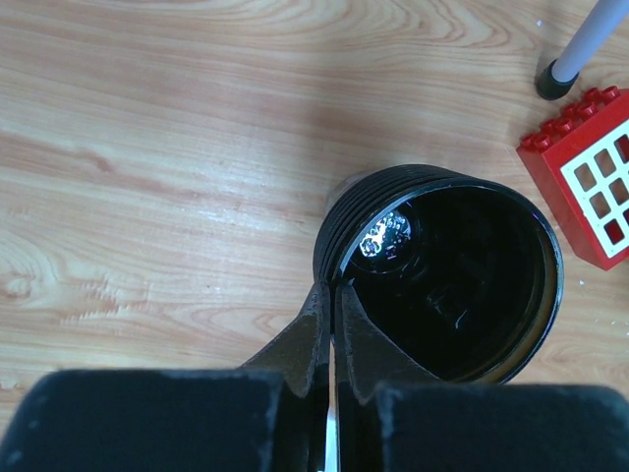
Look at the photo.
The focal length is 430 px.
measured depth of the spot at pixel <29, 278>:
0.283 m
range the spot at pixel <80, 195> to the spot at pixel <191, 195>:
0.067 m
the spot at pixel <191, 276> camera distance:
0.288 m
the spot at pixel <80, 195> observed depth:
0.270 m
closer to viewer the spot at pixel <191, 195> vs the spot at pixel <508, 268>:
the spot at pixel <508, 268>
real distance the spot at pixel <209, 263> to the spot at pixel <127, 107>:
0.107 m
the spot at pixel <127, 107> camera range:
0.257 m
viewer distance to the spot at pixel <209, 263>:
0.286 m
